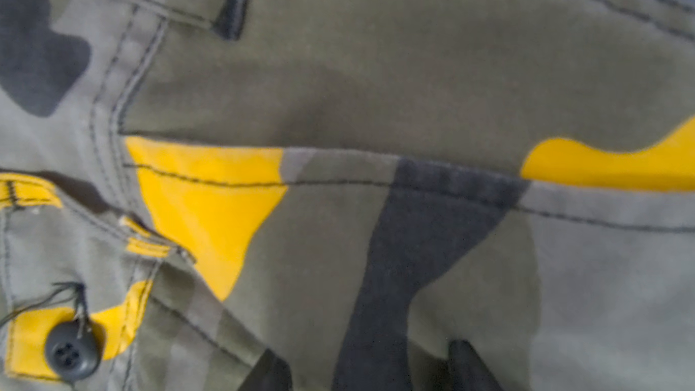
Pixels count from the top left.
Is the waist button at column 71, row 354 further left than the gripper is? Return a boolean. True
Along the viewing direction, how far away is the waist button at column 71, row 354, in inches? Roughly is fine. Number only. 5
